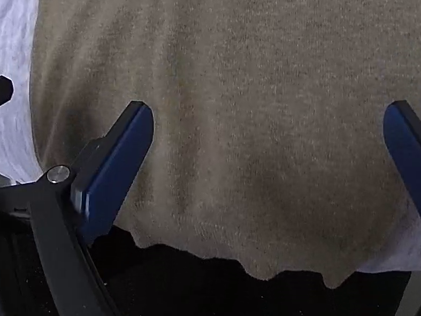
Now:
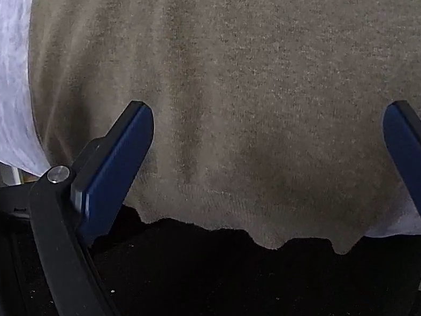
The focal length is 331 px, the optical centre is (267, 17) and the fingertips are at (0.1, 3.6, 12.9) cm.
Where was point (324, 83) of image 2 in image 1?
[320, 127]
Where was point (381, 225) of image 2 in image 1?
[373, 262]
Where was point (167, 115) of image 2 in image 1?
[164, 149]
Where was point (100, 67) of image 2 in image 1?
[100, 95]
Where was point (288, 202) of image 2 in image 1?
[280, 238]
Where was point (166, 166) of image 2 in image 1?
[161, 196]
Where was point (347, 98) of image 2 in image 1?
[343, 143]
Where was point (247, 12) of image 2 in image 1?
[246, 53]
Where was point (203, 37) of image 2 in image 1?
[201, 75]
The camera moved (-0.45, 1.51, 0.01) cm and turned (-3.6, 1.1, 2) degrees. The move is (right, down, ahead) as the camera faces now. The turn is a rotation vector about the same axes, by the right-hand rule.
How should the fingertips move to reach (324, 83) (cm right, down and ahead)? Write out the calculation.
Same point in image 1: (320, 127)
Lens distortion: too large to triangulate
Estimated depth ~ 21.6 cm
Right of the camera ~ 3.9 cm
Down from the camera ~ 4.4 cm
From the fingertips = (right, down, depth) - fingertips = (3.9, 4.4, 21.6) - (0.1, 3.6, 12.9) = (3.8, 0.8, 8.7) cm
Is that point where the fingertips would close? no
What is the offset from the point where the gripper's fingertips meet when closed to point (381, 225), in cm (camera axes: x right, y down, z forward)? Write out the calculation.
Same point in image 1: (373, 262)
Lens distortion: too large to triangulate
Estimated depth ~ 21.0 cm
Right of the camera ~ 9.0 cm
Down from the camera ~ 16.4 cm
From the fingertips = (right, down, depth) - fingertips = (9.0, 16.4, 21.0) - (0.1, 3.6, 12.9) = (8.9, 12.8, 8.1) cm
Is that point where the fingertips would close? no
